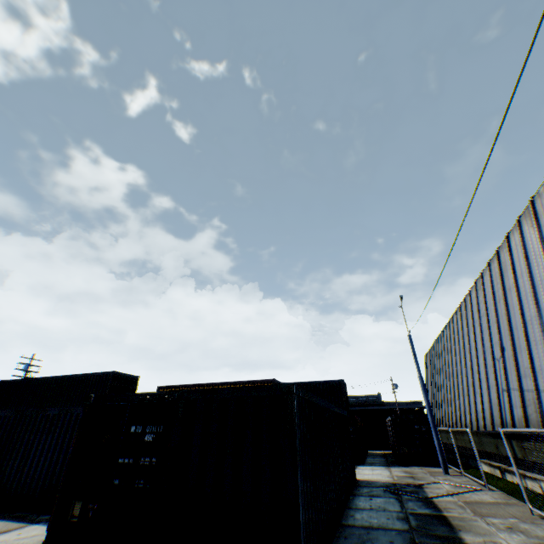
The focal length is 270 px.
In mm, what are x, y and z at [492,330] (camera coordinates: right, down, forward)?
(13355, 3525, 16469)

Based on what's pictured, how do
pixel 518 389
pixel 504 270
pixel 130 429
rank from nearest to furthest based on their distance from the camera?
pixel 130 429 → pixel 518 389 → pixel 504 270

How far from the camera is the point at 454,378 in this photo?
24.3m

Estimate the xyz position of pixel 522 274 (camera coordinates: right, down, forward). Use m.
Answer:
(12.19, 0.10, 13.24)

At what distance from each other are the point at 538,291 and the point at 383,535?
38.4 feet

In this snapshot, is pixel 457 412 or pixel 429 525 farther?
pixel 457 412

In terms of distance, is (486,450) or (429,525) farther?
(486,450)

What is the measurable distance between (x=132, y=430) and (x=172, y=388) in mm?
22934

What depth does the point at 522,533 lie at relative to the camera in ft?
21.6

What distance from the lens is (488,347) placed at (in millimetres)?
17016

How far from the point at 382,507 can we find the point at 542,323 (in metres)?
9.86

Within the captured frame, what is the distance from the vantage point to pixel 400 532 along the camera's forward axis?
6723 millimetres

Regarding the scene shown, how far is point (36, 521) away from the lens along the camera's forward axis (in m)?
7.84

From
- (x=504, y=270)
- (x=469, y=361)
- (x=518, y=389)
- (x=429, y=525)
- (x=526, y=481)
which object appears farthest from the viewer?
(x=469, y=361)

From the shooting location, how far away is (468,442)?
66.9ft

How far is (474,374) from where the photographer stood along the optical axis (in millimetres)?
19219

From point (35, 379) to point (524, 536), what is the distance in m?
29.6

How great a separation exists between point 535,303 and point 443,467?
1009 centimetres

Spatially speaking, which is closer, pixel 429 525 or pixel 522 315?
pixel 429 525

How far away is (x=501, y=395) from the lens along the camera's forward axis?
14906mm

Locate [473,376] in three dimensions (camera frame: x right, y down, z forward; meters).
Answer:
(14.43, 7.54, 19.53)

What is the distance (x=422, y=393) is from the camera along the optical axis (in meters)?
16.9

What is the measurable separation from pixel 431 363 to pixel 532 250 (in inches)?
1081
